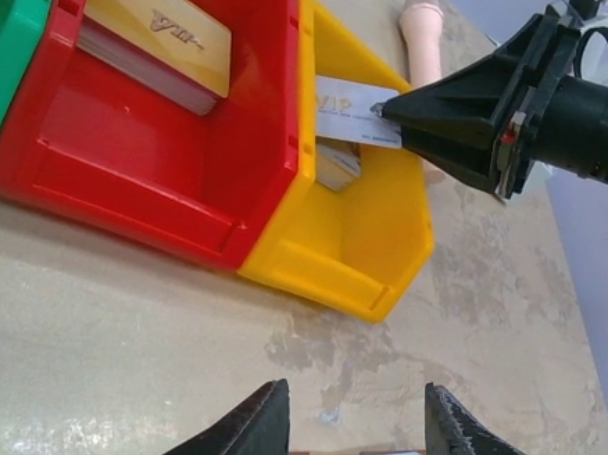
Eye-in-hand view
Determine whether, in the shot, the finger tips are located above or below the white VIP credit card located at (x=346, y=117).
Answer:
below
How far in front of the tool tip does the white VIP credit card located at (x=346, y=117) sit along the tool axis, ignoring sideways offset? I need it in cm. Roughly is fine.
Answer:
26 centimeters
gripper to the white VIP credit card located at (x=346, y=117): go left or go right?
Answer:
left
